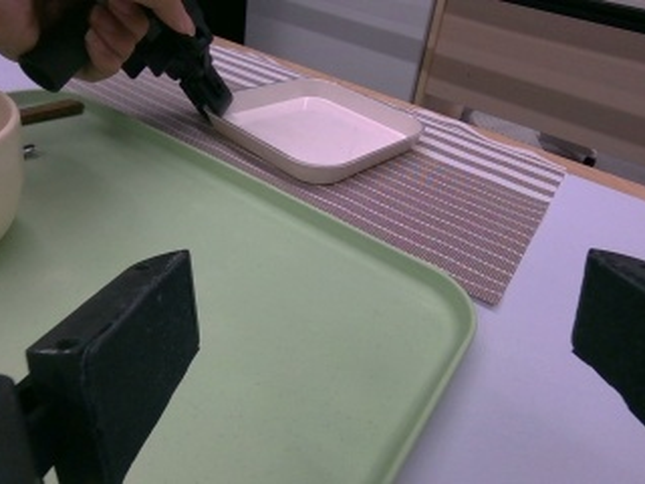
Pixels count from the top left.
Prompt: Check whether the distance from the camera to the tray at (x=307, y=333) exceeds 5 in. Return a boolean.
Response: True

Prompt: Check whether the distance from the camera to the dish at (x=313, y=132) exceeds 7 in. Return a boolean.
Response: True

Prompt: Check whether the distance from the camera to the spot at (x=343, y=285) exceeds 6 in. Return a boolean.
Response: True

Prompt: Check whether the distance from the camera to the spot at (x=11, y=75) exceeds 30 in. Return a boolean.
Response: False

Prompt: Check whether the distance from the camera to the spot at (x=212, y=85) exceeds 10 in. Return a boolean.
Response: True

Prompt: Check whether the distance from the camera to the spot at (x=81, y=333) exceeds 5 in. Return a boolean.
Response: False

